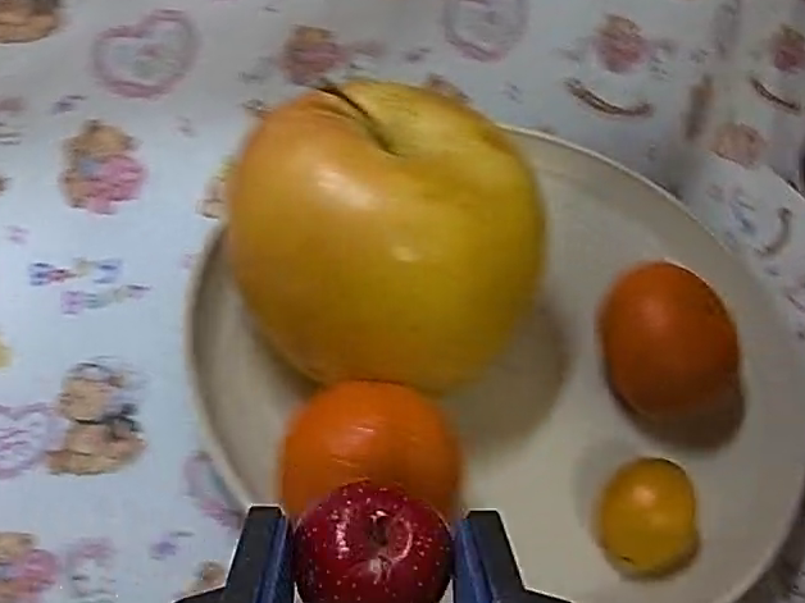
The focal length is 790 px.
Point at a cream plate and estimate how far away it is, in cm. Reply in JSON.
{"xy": [542, 430], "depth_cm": 23.1}
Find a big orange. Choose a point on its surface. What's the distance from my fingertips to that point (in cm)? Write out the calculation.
Where the fingertips would meet: pixel (362, 533), depth ≈ 13.1 cm
Big orange: pixel (356, 430), depth ≈ 17.5 cm
Ahead = object depth - fingertip depth = 17.5 - 13.1 = 4.4 cm
Right of the fingertips ≈ -0.1 cm
Down from the fingertips ≈ -1.2 cm
Straight-line distance = √(ahead² + right² + down²) = √(4.4² + (-0.1)² + (-1.2)²) = 4.6 cm
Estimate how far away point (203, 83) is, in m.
0.263
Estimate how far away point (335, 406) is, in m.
0.180
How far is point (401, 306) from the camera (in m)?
0.182
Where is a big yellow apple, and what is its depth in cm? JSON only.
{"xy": [385, 222], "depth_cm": 17.9}
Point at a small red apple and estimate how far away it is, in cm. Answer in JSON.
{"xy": [371, 557], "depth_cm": 11.4}
